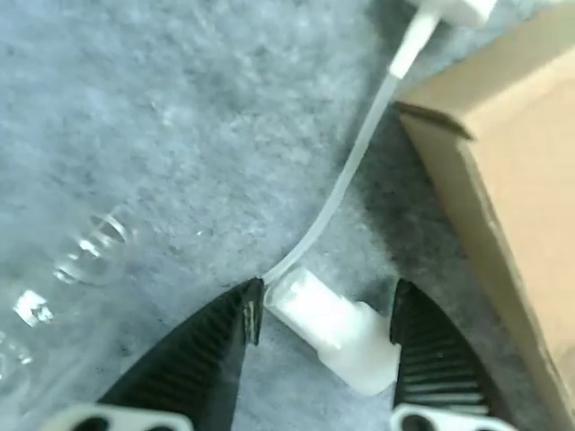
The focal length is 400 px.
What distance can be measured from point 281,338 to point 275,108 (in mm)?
74

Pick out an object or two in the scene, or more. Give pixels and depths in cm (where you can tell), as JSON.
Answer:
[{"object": "grey bench", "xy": [134, 109], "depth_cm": 10.9}, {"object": "cardboard box", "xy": [503, 180]}]

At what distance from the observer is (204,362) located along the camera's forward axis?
9.1 centimetres

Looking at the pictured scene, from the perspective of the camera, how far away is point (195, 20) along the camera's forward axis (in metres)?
0.10

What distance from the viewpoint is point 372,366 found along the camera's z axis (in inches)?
4.88

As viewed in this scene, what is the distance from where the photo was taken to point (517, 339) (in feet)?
0.41

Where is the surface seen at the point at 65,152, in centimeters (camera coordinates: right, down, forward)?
(-6.4, -1.8, 11.2)

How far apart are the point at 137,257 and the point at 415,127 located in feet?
0.29

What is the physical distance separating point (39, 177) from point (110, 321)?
0.162 feet

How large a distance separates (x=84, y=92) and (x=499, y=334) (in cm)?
14.5

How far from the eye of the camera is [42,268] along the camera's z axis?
12.4 centimetres

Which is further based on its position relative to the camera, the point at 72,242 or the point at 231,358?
the point at 72,242

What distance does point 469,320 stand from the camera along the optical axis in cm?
13.3

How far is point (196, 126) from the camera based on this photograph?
110 mm

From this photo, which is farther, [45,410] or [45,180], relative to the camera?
[45,410]

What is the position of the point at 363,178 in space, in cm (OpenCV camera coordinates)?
(1.9, -1.1, 11.6)

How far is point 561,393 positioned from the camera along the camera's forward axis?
9.6cm

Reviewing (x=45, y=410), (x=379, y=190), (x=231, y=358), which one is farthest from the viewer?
(x=45, y=410)
